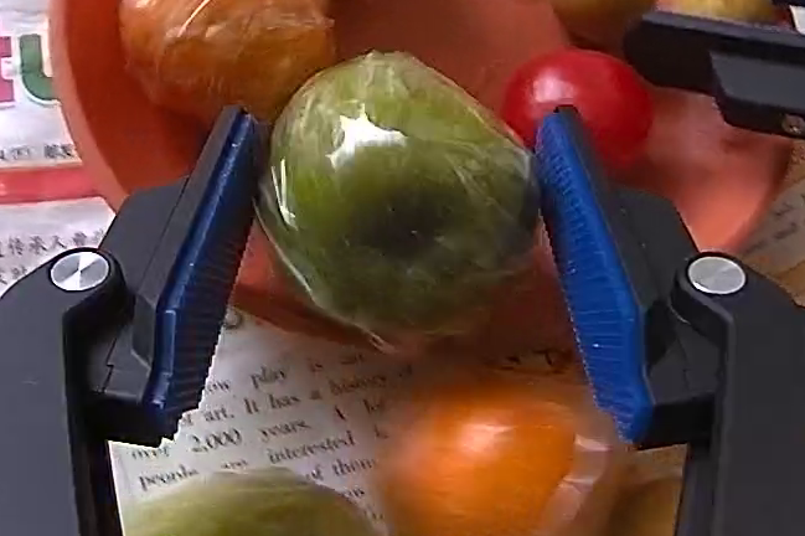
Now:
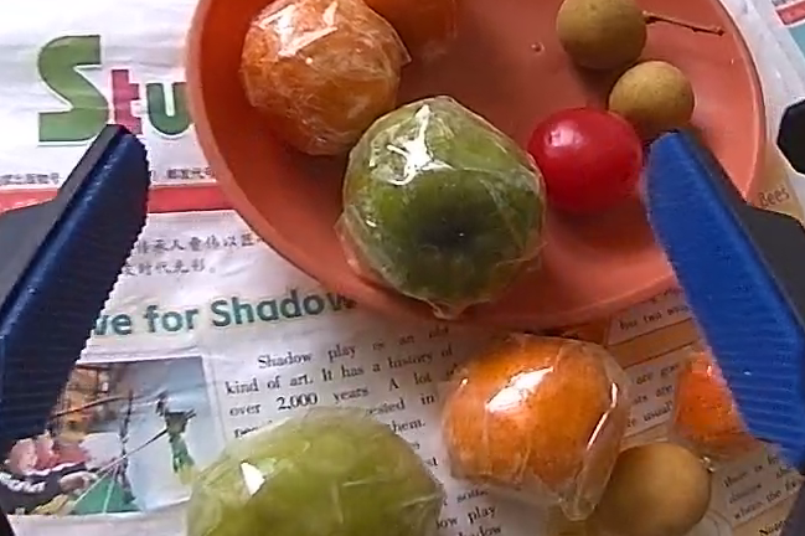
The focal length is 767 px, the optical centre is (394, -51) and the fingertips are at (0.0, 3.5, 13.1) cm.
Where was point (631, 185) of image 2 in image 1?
[640, 148]
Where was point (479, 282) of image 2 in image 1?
[442, 302]
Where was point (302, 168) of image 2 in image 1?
[200, 143]
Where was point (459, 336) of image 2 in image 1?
[422, 361]
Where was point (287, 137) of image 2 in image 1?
[182, 102]
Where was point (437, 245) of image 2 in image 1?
[379, 247]
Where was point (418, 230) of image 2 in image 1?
[352, 224]
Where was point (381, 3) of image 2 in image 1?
out of view
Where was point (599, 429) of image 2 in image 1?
[580, 466]
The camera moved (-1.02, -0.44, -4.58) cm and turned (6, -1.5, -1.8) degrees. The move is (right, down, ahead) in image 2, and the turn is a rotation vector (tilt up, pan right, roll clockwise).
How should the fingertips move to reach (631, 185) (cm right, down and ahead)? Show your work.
Same point in image 1: (640, 148)
Lens distortion: too large to triangulate
Estimated depth: about 18.5 cm
Right of the camera: about 6.2 cm
Down from the camera: about 6.1 cm
Offset = (right, down, depth) - fingertips = (6.2, 6.1, 18.5) - (0.0, 3.5, 13.1) = (6.2, 2.6, 5.4) cm
Between the fingers? no
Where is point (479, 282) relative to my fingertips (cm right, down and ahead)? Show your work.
Same point in image 1: (442, 302)
Lens distortion: significant, but it mostly cancels in the depth
Without the rotation = (442, 302) rotated by (-6, 1.5, 1.8) degrees = (452, 407)
Shift in y = 407 - 282 = 125 px
Pixels from centre = 407 - (-51) = 458 px
Depth = (focal length * move down - pixels from centre * move ahead) / shift = (767 * (-0.44) - 458 * (-4.58)) / 125 = (-337.48 - (-2097.64)) / 125 = 1760.16 / 125 = 14.1 cm
Right of the camera: about 1.7 cm
Down from the camera: about 6.6 cm
Offset = (right, down, depth) - fingertips = (1.7, 6.6, 14.1) - (0.0, 3.5, 13.1) = (1.7, 3.1, 1.0) cm
Between the fingers? no
